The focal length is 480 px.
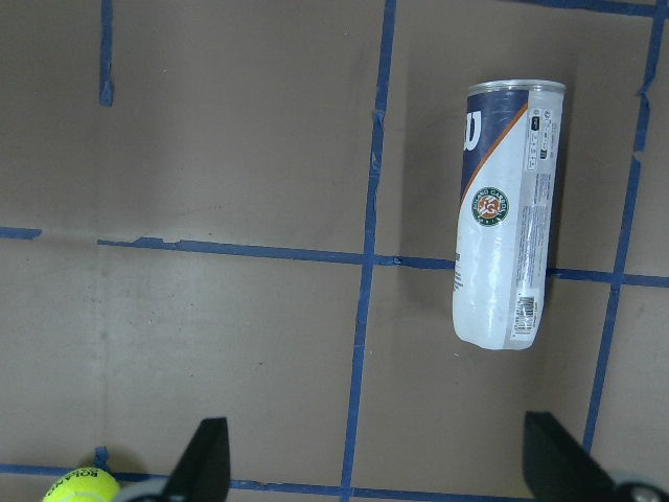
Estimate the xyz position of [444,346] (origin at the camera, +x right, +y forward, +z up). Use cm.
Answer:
(10.0, 46.5, -9.5)

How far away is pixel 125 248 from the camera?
445mm

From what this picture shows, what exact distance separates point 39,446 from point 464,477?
423 mm

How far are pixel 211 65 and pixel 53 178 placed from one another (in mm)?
176

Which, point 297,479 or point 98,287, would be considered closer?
point 98,287

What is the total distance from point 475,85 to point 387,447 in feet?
1.14

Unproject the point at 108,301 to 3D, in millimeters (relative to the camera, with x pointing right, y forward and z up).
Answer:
(-218, 452, -51)

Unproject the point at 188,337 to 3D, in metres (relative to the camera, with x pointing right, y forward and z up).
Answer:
(-0.144, 0.459, -0.085)

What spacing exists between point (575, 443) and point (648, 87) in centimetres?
42.3

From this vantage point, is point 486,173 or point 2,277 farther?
point 2,277

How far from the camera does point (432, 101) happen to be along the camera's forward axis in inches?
16.93

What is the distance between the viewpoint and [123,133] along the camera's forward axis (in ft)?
1.41

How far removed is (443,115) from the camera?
43.2 centimetres

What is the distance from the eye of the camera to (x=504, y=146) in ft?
1.22

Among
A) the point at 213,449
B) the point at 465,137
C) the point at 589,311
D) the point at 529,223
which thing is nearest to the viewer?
the point at 213,449

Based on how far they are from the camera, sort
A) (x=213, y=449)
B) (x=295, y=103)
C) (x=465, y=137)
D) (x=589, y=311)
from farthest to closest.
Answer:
(x=589, y=311)
(x=295, y=103)
(x=465, y=137)
(x=213, y=449)

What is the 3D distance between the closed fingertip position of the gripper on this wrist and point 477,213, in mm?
263

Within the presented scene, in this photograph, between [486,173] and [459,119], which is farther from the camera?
[459,119]

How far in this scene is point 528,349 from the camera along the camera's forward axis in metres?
0.47

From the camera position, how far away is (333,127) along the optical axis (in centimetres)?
43.2

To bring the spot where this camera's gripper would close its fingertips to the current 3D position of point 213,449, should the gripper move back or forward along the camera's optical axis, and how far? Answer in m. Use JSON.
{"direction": "back", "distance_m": 0.030}

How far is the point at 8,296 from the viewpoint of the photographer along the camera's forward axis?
450 mm

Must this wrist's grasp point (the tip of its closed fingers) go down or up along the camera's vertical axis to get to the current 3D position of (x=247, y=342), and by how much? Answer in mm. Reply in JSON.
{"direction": "down", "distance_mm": 30}

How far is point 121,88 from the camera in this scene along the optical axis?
0.42 m

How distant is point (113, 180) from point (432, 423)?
1.242 feet

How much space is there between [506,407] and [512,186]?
231mm

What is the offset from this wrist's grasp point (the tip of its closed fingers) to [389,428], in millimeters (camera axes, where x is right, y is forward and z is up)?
(37, 317, -118)
